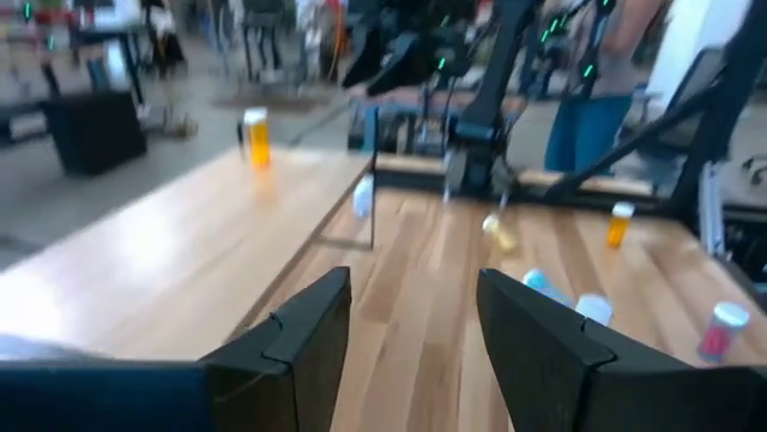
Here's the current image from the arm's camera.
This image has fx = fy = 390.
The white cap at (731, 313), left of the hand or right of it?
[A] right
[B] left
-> A
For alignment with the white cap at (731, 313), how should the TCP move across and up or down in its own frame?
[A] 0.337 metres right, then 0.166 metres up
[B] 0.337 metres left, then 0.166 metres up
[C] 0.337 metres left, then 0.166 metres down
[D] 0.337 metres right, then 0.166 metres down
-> D
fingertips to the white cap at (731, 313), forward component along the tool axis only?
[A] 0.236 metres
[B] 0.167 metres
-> A
